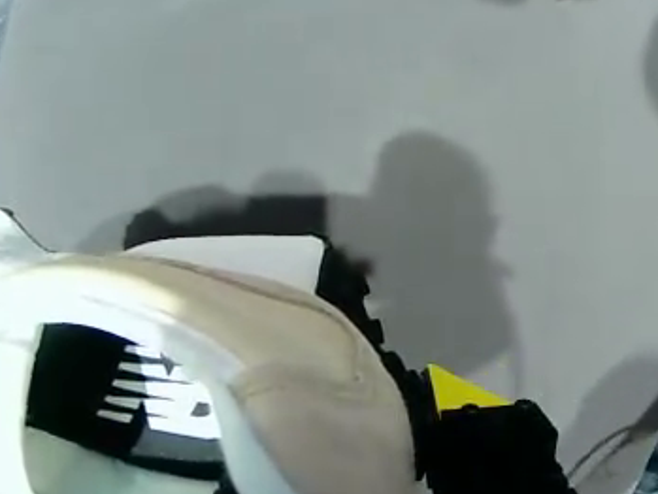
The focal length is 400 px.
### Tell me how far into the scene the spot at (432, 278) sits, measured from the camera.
36.3 centimetres

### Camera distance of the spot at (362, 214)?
36.0 centimetres

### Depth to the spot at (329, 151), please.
35.4 centimetres

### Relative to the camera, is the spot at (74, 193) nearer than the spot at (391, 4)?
no

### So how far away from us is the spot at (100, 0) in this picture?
35.0 centimetres

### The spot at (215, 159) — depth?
36.6 centimetres

